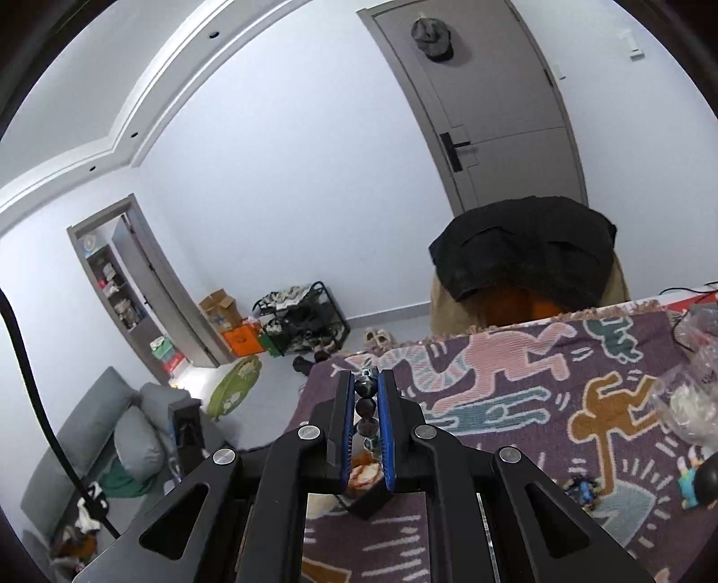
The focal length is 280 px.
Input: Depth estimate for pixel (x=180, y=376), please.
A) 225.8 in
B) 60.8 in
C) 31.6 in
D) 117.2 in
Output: D) 117.2 in
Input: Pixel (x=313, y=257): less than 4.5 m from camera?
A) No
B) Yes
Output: B) Yes
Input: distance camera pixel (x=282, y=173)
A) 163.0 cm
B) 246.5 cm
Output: A) 163.0 cm
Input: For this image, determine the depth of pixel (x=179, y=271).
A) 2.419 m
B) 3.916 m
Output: A) 2.419 m
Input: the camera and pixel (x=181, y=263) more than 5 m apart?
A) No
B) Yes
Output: A) No
